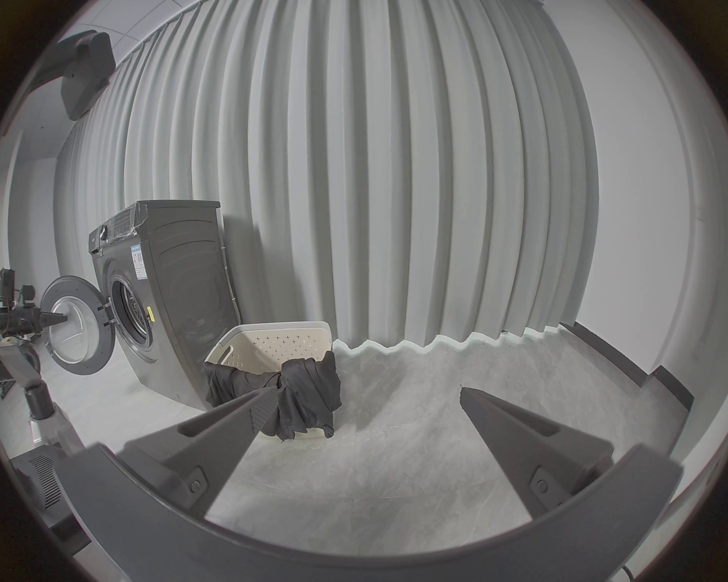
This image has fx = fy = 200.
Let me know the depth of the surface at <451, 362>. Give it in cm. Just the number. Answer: 97.5
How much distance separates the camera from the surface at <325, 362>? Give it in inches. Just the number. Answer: 19.1
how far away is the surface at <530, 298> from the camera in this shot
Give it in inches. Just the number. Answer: 38.4
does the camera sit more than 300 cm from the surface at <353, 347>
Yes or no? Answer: no
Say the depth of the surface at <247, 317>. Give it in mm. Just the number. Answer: 1013
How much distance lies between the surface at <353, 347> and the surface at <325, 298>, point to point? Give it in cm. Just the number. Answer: 32.2
